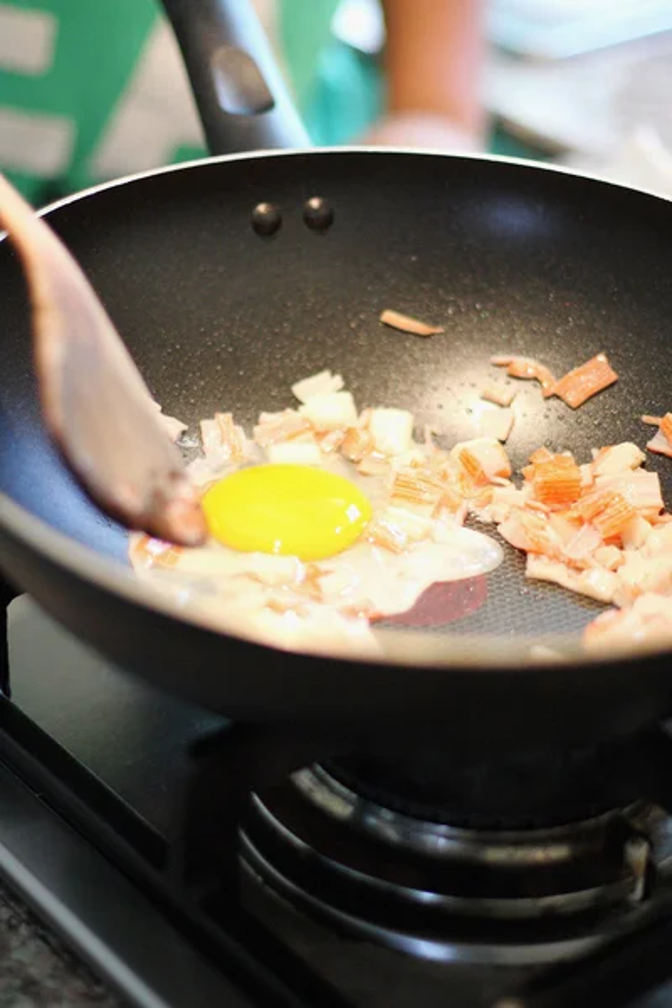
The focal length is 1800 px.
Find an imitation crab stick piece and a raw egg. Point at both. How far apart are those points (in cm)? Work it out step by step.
Imitation crab stick piece: pixel (585, 382), depth ≈ 52.0 cm
Raw egg: pixel (286, 511), depth ≈ 48.3 cm
Offset in the image plane ≈ 9.3 cm
Depth offset = 52.0 − 48.3 = 3.7 cm
Total distance = √(offset in the image plane² + depth offset²) = √(9.3² + 3.7²) = 10.0 cm
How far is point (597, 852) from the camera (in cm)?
38.6
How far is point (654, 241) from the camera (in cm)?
51.0
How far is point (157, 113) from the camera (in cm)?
67.3
